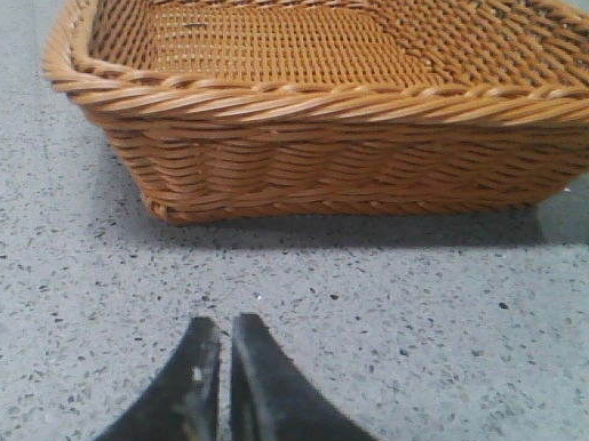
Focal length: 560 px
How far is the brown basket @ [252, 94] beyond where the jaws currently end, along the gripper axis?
About 74 millimetres

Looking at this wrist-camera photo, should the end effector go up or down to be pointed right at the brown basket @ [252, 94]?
Up

